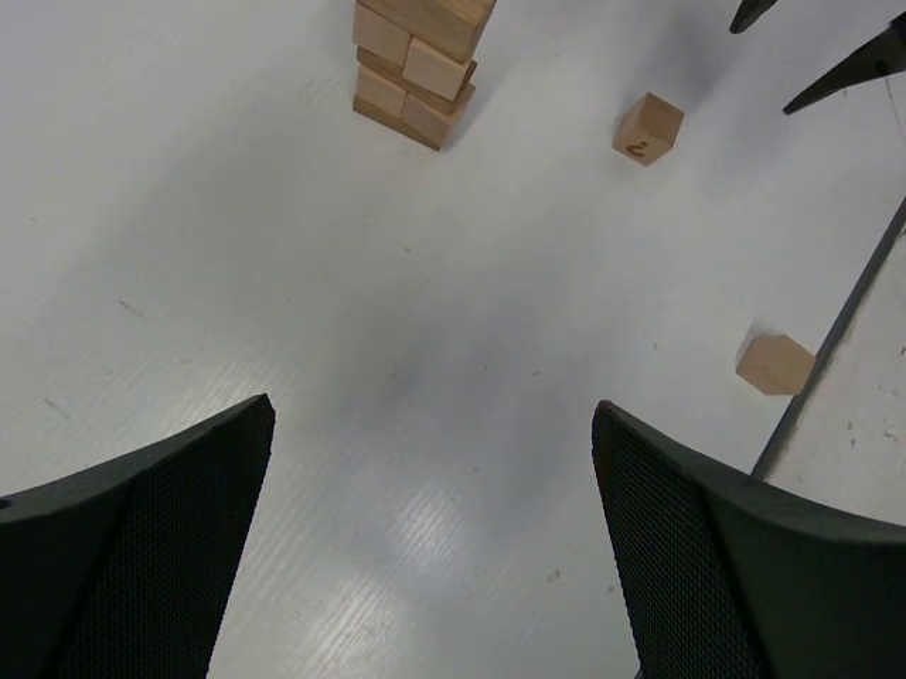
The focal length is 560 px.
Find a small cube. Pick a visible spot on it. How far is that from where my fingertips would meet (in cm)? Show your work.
Where the fingertips would meet: pixel (428, 409), depth ≈ 14.9 cm
Small cube: pixel (429, 70), depth ≈ 27.7 cm
Forward = object depth - fingertip depth = 27.7 - 14.9 = 12.8 cm
Right of the fingertips ≈ -0.5 cm
Down from the fingertips ≈ -15.5 cm
Distance = √(forward² + right² + down²) = √(12.8² + (-0.5)² + (-15.5)²) = 20.1 cm
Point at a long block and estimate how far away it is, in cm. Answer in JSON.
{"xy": [448, 24], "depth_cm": 24.5}
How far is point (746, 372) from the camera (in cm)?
38.2
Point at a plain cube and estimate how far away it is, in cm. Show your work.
Location: (385, 95)
Edges: (358, 80), (402, 105)
Size in the image = √((402 - 358)² + (105 - 80)²) = 51 px
True size ≈ 2.8 cm
Depth = focal length × true size / size in the image = 560 × 2.8 / 51 = 30.7 cm
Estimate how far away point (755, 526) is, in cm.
6.9
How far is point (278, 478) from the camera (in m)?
0.316
